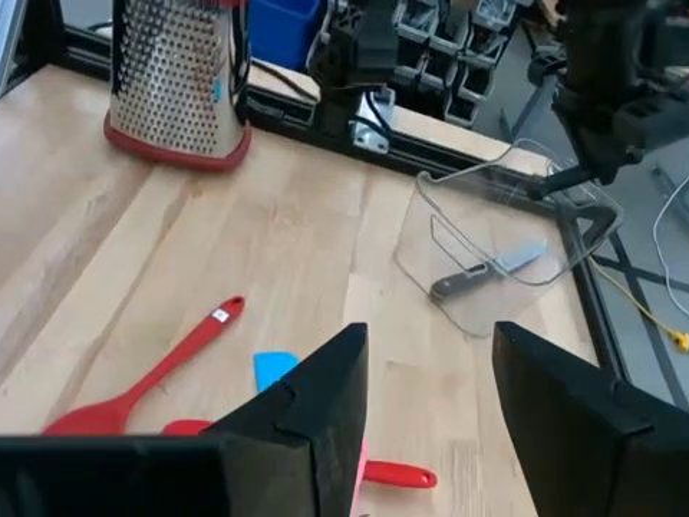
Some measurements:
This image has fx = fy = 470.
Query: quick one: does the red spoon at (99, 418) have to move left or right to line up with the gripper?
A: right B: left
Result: A: right
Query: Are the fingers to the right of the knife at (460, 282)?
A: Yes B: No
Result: B: No
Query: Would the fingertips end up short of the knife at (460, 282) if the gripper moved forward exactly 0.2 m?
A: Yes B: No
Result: A: Yes
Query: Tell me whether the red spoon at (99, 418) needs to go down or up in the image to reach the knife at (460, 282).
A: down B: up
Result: B: up
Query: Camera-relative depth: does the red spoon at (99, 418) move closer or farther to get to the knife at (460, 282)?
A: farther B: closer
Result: A: farther
